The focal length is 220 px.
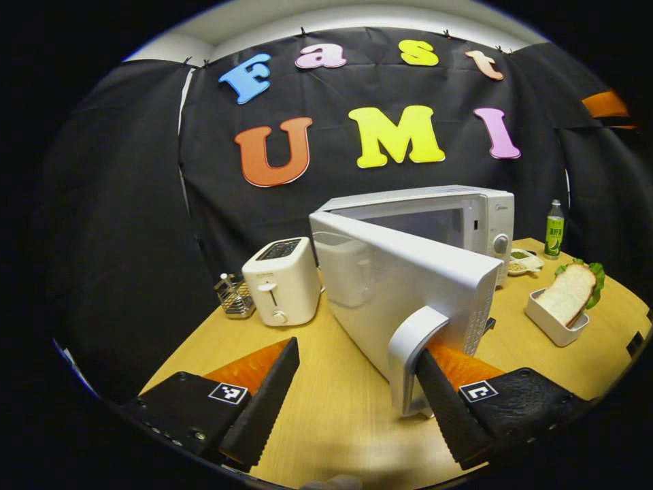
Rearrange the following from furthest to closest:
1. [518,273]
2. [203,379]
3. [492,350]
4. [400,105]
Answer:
[400,105]
[518,273]
[492,350]
[203,379]

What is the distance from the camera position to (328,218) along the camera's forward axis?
0.997ft

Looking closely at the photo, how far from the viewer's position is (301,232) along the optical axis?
2.619ft

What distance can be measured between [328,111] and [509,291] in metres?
0.885

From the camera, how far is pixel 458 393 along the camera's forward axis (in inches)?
2.38

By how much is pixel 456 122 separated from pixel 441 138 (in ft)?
0.447

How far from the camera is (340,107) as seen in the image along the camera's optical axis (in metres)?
0.685

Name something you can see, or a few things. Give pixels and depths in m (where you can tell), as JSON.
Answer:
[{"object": "wooden table", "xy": [332, 422]}, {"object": "green bottle", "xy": [554, 229]}, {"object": "white toaster", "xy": [281, 279], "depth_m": 0.394}, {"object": "white microwave", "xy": [441, 224], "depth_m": 0.455}, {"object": "small wire rack", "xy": [236, 299]}, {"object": "door handle", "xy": [411, 357], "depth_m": 0.106}]

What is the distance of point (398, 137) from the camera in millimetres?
703

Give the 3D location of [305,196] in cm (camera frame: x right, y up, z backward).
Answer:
(-7.9, 20.0, -77.2)

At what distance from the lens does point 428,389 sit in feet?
0.279

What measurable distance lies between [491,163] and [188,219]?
1264mm

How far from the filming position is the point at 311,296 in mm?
452

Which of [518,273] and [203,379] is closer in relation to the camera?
[203,379]

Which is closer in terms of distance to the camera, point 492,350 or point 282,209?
point 492,350

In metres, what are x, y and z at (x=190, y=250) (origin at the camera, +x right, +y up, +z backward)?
(-0.550, -0.021, -0.748)

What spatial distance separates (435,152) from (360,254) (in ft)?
2.493

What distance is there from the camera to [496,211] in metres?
0.318
